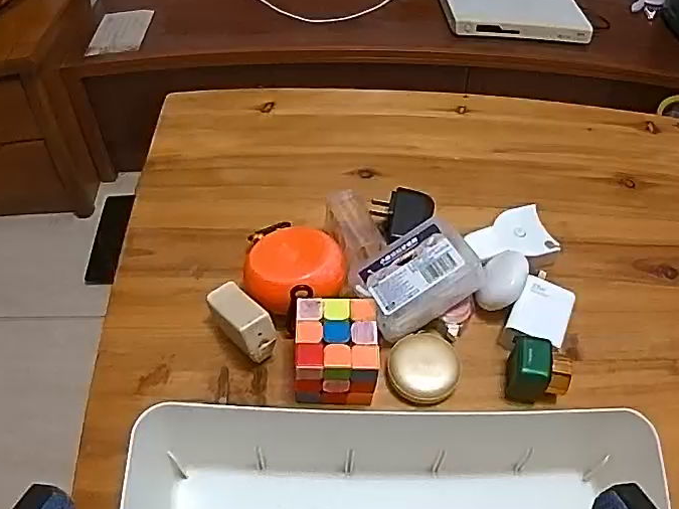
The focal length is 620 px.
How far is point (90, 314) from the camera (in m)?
1.251
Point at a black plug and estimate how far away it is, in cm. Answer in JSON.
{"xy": [409, 211], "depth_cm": 50.3}
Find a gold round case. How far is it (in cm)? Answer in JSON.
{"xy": [425, 369], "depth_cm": 43.7}
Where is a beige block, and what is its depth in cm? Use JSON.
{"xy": [240, 324], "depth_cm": 42.0}
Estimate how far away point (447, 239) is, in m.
0.445
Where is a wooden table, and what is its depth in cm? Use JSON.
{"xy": [678, 267], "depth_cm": 50.9}
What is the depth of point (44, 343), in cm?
121.1
